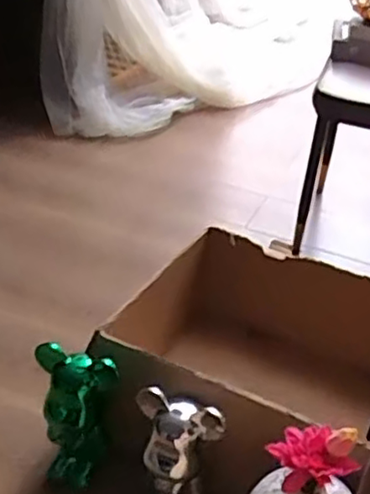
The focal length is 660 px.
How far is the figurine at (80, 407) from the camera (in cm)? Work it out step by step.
Edges: (58, 344), (76, 489)
Real size ≈ 24.1 cm
Apparent size = √((76 − 58)² + (489 − 344)²) = 146 px
Distance = focal length × real size ÷ apparent size = 660 × 24.1 ÷ 146 = 108.9 cm
